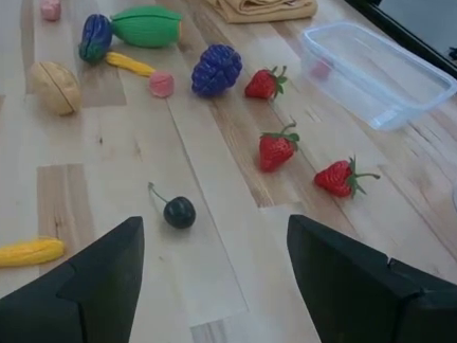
If the small pink wrinkled fruit near x=50, y=7 and the pink wrinkled ball near x=160, y=83 were packed in a box in reverse order from how the photo shows them, which side would the pink wrinkled ball near x=160, y=83 be on, right or left?
Answer:
left
If a person described the small pink wrinkled fruit near x=50, y=7 as being to the left of the small dark ball near x=179, y=209 here, did they make an error?
Answer:
no
